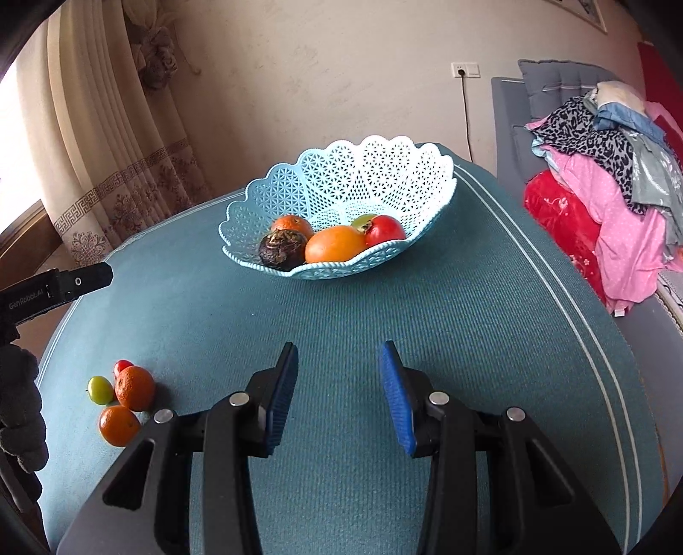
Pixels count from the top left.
Pixel (267, 133) or pixel (368, 348): which one is nearer the camera? Reply in plain English.

That would be pixel (368, 348).

Is the camera closer to pixel (409, 72) than to pixel (515, 316)? Answer yes or no.

no

Depth to pixel (357, 354), please. I need it in cm. Round it. Reply in plain English.

Around 16 cm.

Depth ordering question: pixel (304, 273) in front of pixel (278, 309) relative to the camera? Answer yes or no.

yes

What distance separates pixel (515, 316) from pixel (357, 354) (cm)? Round it. Reply in plain English.

approx 11 cm

